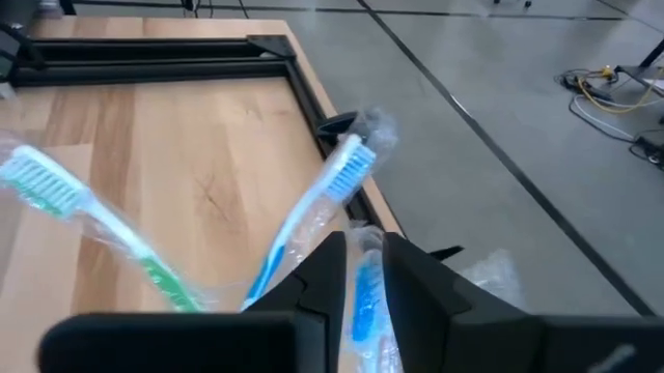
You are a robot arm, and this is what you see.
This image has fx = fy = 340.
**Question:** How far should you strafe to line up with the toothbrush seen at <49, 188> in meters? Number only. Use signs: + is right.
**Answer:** -0.125

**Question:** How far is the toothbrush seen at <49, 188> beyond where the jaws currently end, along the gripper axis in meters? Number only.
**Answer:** 0.029

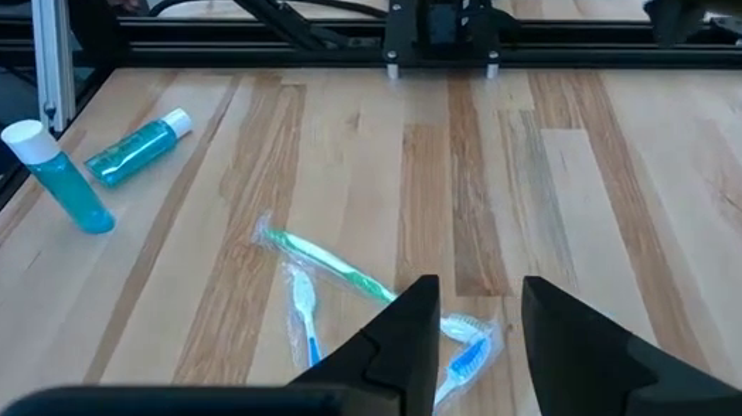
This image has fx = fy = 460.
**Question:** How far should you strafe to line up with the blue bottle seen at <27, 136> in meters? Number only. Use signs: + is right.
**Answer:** -0.274

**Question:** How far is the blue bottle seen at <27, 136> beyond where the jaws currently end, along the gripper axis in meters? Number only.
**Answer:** 0.194

